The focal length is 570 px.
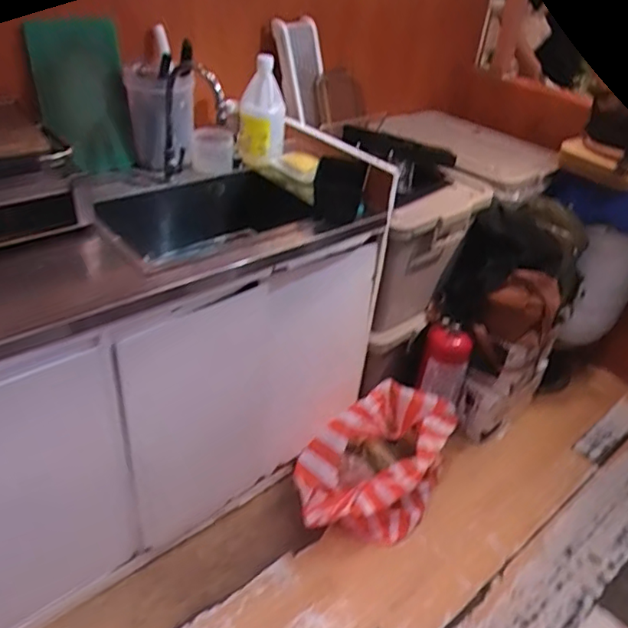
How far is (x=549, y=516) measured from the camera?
1.565 m

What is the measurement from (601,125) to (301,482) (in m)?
1.330

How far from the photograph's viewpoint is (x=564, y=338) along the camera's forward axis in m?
1.753

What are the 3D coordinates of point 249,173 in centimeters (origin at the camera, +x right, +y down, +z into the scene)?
(-16.7, -36.2, 146.2)

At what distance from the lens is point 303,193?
1.403m

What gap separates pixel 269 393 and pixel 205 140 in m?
0.643

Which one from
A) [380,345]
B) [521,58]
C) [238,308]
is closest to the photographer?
[238,308]

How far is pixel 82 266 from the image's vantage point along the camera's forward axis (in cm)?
104.6

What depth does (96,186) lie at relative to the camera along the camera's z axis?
1219mm

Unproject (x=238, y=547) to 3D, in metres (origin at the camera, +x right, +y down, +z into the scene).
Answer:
(-0.187, 0.580, 1.407)

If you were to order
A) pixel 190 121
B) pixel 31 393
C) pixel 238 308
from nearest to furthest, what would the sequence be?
pixel 31 393, pixel 238 308, pixel 190 121

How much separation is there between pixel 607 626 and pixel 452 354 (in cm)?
73.7

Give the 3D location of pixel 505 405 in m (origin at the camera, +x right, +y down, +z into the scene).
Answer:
(0.580, 0.278, 1.722)

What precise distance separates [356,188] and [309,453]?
0.684 m

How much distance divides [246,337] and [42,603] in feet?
2.370

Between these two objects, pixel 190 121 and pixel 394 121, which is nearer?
pixel 190 121

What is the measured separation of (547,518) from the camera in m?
1.556

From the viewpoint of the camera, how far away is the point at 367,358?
156.2 centimetres

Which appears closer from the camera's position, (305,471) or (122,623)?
(122,623)

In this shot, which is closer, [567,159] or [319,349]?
[319,349]

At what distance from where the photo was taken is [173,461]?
1385 mm

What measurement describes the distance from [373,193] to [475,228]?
0.432 metres

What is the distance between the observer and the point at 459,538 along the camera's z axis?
1.488 m
